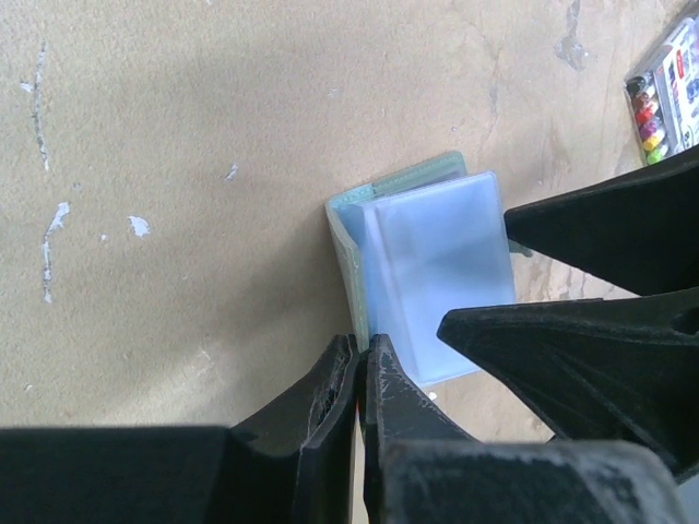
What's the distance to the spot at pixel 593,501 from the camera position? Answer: About 1.1 in.
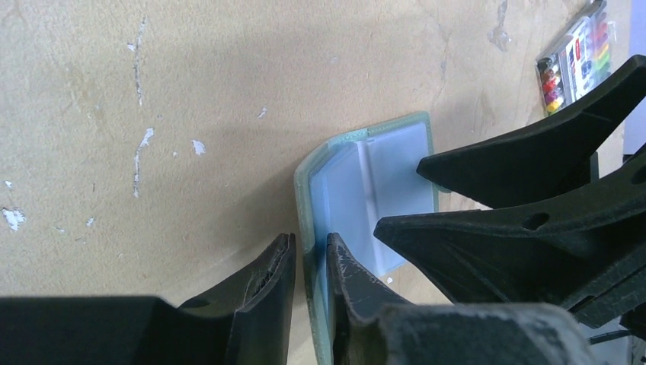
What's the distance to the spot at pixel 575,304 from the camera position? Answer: About 4.8 in.
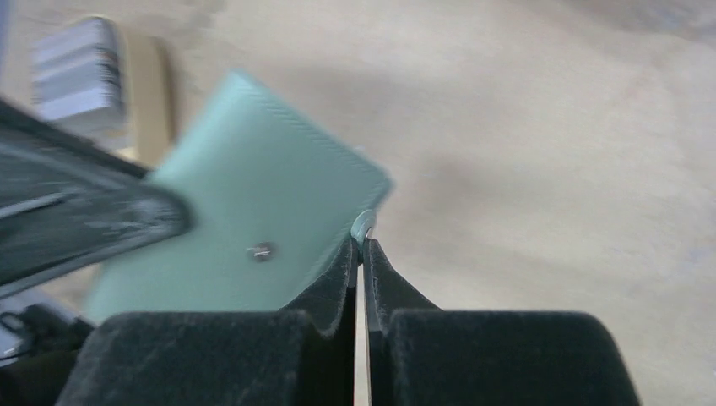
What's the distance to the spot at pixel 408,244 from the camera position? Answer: About 9.9 in.
